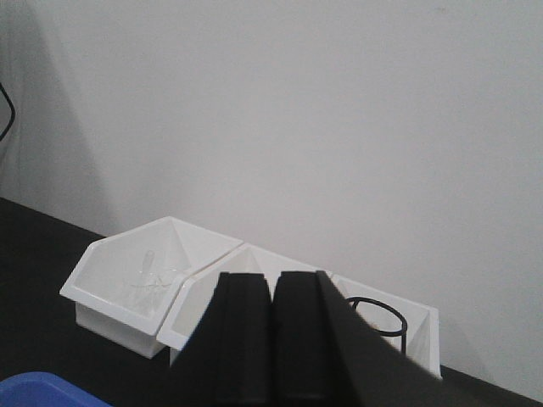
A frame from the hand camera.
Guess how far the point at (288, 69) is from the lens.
That's 69.9 centimeters.

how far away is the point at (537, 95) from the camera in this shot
Depth: 57.6 centimeters.

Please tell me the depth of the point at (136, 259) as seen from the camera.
It's roughly 67.1 centimeters from the lens.

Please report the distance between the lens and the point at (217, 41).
73.8 centimeters from the camera.

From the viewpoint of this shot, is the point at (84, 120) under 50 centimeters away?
nope

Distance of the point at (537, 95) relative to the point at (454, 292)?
About 31.0 centimeters, straight-line.

